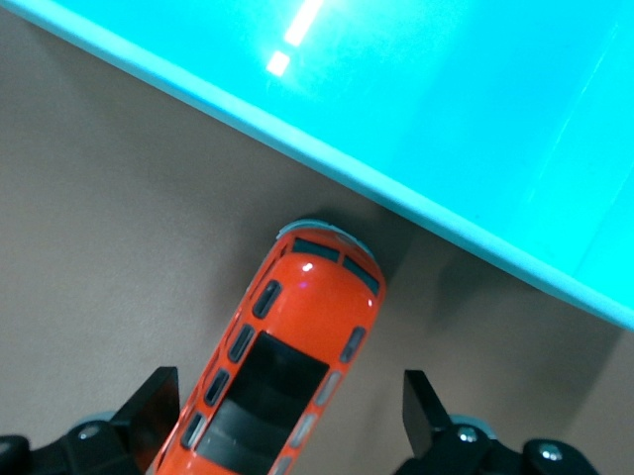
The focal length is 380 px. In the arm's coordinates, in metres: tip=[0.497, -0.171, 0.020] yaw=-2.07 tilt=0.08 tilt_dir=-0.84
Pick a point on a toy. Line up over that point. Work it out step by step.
Toy: at (290, 420)
Where the gripper would land: (293, 378)
Gap right in the image ≈ 0.001 m
Gap up in the image ≈ -0.003 m
Image right, in the arm's axes = (cos(yaw), sin(yaw)) = (cos(-2.07), sin(-2.07)) = (-0.479, -0.878)
Image up, in the arm's axes = (-sin(yaw), cos(yaw)) = (0.878, -0.479)
Move = gap right · image right + gap up · image up = 0.001 · (-0.479, -0.878) + (-0.003) · (0.878, -0.479) = (-0.003, 0.001) m
New position = tip + move = (0.497, -0.171) + (-0.003, 0.001) = (0.494, -0.170) m
Distance to move = √((-0.003)² + 0.001²) = 0.003 m
Lined up before moving (within 0.02 m)? 0.003 < 0.02, so yes
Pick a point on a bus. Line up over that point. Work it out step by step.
Bus: at (282, 372)
Where the gripper would land: (293, 378)
Gap right in the image ≈ -0.002 m
Gap up in the image ≈ 0.015 m
Image right, in the arm's axes = (cos(yaw), sin(yaw)) = (cos(-2.07), sin(-2.07)) = (-0.479, -0.878)
Image up, in the arm's axes = (-sin(yaw), cos(yaw)) = (0.878, -0.479)
Move = gap right · image right + gap up · image up = -0.002 · (-0.479, -0.878) + 0.015 · (0.878, -0.479) = (0.014, -0.005) m
New position = tip + move = (0.497, -0.171) + (0.014, -0.005) = (0.511, -0.176) m
Distance to move = √(0.014² + (-0.005)²) = 0.015 m
Lined up before moving (within 0.02 m)? 0.015 < 0.02, so yes
